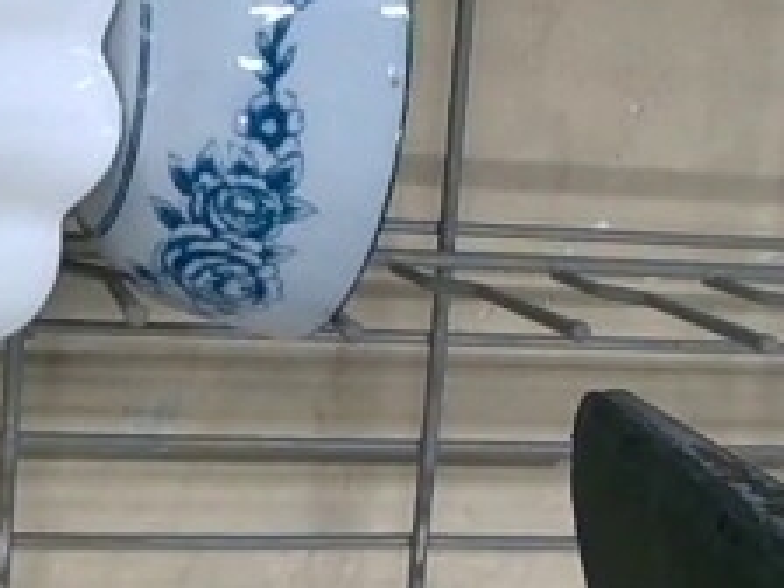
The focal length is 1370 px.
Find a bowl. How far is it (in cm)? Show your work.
Pixel: (260, 40)
Edge pixels: (110, 47), (407, 66)
Size in pixels = sqrt((407 - 110)**2 + (66 - 47)**2) = 298 px
Actual size ~ 5.3 cm
Depth = focal length * actual size / size in pixels = 1370 * 5.3 / 298 = 24.4 cm
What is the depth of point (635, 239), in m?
0.396
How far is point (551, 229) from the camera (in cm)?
39.0
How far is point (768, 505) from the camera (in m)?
0.106
